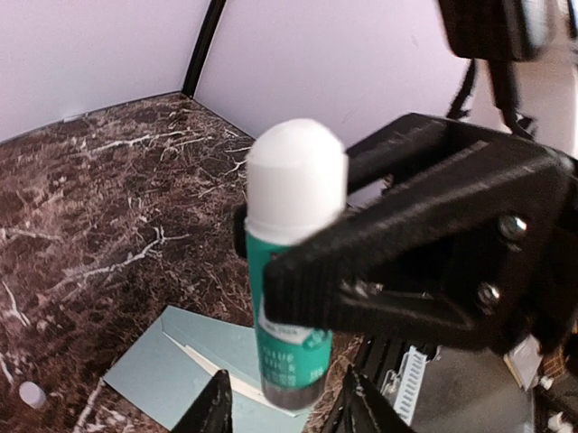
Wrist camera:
Operator: With depth measured from the camera, does `depth(the small white cap near column 298, row 160) > depth(the envelope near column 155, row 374)` hold?
Robot: no
Operator: If a gripper meant to grasp the leftmost of the envelope or the small white cap near column 298, row 160 in the image slipped onto the other one, which did it end up grasping?
Robot: the small white cap
Operator: If the envelope were picked up and set down right beside the small white cap near column 298, row 160, would it have moved mostly away from the camera or toward the camera?
Robot: toward the camera
Operator: For a grab at the centre of this view, which way would the grab be too far relative to the envelope, right or left?
Robot: right
